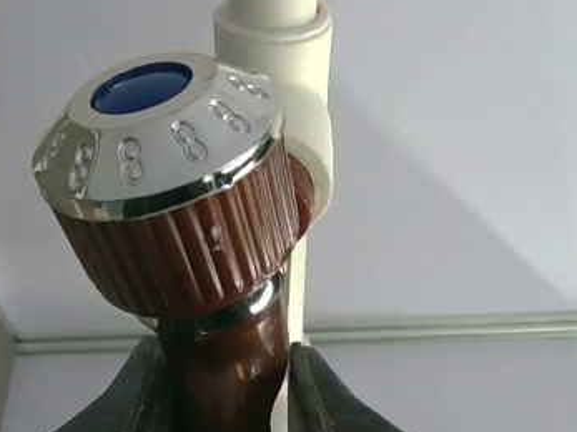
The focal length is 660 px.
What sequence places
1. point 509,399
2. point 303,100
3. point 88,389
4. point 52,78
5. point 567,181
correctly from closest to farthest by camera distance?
point 303,100, point 52,78, point 567,181, point 509,399, point 88,389

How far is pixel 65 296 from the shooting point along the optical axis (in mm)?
930

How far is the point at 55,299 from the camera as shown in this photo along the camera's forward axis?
932 mm

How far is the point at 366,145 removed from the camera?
0.733m

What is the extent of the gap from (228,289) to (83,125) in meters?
0.035

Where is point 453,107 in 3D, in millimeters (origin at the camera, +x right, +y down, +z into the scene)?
(169, -111, 700)

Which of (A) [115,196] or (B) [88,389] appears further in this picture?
(B) [88,389]

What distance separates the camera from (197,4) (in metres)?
0.601

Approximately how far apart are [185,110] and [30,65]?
0.596 metres

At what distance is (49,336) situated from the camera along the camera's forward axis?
100.4 centimetres

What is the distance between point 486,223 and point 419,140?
0.578 ft

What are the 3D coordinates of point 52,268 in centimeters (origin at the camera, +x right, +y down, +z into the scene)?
(-32.4, 7.1, 87.6)

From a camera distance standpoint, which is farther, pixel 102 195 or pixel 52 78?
pixel 52 78

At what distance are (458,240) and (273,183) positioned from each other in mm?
784

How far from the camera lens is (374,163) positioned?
0.754 m

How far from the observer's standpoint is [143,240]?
0.098 metres

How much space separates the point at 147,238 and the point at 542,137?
0.707 metres

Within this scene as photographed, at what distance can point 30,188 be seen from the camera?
0.758 metres

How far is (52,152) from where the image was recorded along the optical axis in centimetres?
10.5

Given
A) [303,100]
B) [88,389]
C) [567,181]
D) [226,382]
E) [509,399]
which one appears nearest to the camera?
[226,382]

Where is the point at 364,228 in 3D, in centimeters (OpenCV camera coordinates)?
(9.5, 1.7, 83.3)

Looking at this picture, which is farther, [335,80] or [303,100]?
[335,80]

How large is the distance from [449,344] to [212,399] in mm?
906
